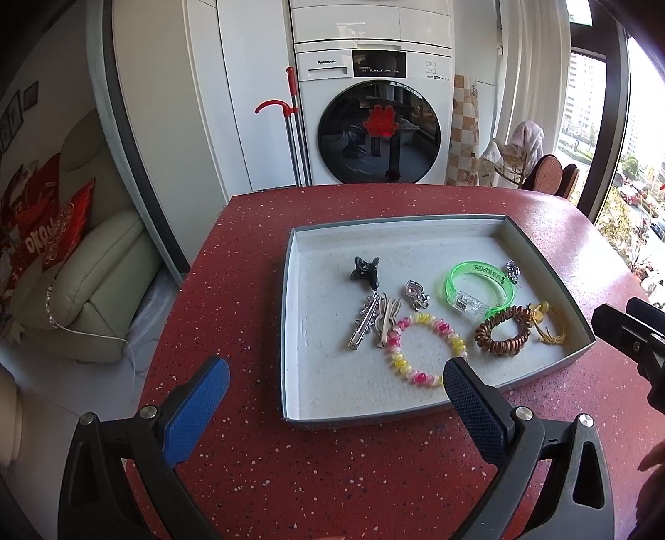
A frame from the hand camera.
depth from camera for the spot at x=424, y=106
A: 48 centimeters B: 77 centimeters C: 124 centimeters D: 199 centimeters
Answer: B
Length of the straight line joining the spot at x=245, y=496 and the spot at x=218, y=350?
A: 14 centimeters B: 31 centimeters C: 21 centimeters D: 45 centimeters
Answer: A
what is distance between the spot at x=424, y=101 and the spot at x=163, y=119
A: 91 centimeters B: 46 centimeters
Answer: A
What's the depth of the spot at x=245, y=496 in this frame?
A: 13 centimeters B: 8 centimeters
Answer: A
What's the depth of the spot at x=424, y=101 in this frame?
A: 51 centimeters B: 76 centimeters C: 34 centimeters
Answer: B
